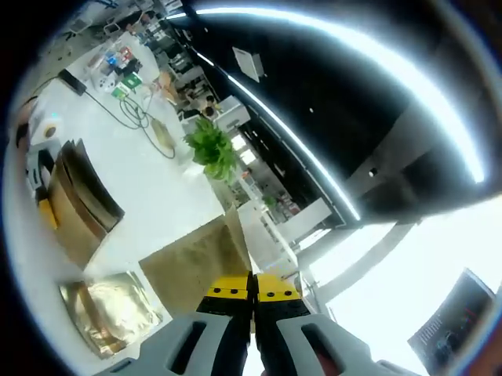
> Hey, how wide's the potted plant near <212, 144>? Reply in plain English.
Probably around 8.0 inches.
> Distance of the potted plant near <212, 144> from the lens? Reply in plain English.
The potted plant near <212, 144> sits about 30.1 inches away.
